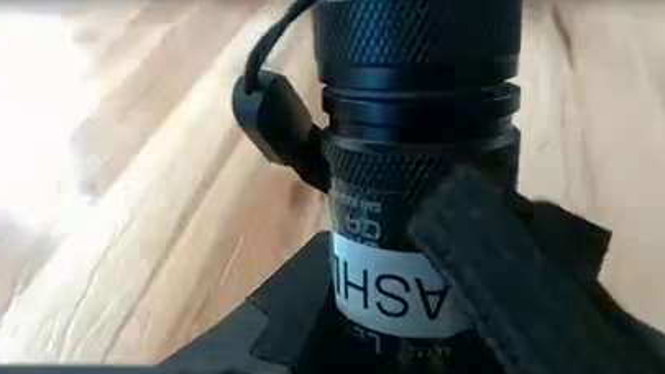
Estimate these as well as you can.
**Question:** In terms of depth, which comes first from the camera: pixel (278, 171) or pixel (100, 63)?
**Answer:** Pixel (278, 171) is nearer.

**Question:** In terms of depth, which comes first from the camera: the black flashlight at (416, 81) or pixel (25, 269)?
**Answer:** The black flashlight at (416, 81) is nearer.

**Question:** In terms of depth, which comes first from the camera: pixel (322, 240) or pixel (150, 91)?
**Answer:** Pixel (322, 240) is nearer.

